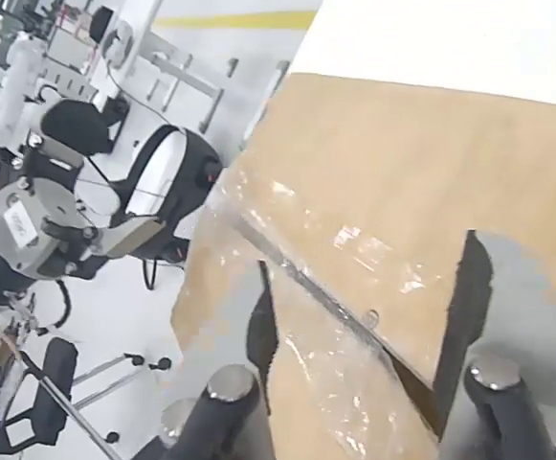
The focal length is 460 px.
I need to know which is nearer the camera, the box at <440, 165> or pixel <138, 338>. the box at <440, 165>
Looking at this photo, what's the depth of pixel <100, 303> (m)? 3.395 metres
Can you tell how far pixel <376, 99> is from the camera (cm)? 26.2 centimetres
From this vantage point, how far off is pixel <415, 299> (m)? 0.184 metres
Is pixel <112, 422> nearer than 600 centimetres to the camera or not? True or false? true
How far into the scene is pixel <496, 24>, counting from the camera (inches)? 16.9 inches
